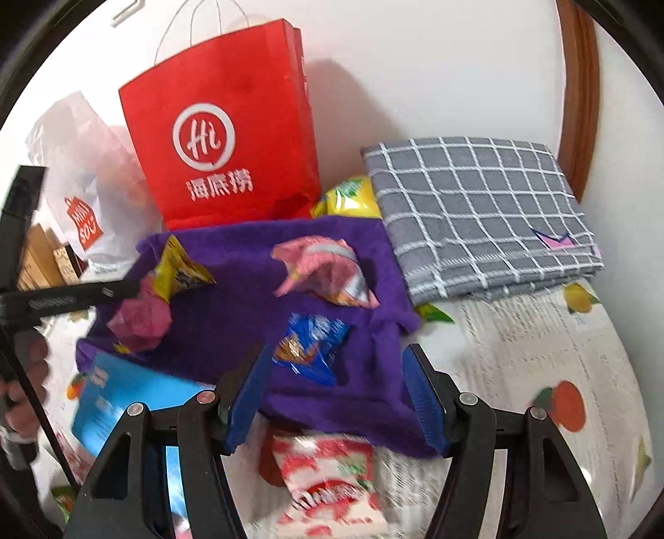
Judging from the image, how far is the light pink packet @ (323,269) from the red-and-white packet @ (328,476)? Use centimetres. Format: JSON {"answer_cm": 14.8}
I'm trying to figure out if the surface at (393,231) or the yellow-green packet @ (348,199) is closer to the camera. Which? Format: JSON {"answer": "surface at (393,231)"}
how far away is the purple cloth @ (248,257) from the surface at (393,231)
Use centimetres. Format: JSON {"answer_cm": 17.3}
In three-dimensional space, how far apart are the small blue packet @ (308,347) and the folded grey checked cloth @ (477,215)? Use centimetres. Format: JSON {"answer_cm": 23.7}
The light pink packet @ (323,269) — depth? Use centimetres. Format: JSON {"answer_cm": 20.0}
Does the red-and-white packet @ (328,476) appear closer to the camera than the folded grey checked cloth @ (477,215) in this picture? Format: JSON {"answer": true}
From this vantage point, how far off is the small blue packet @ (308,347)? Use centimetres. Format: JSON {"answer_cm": 18.8}
